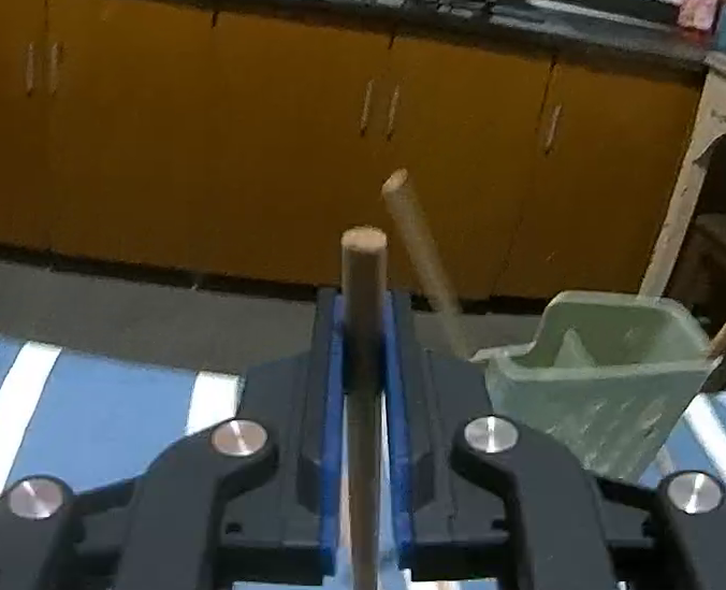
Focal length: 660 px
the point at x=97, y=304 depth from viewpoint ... 1.519 m
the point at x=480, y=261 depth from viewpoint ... 1.673 m
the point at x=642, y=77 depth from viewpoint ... 1.423 m
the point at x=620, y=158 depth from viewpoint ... 1.538 m
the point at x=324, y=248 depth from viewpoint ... 1.610 m
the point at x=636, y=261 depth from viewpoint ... 1.721 m
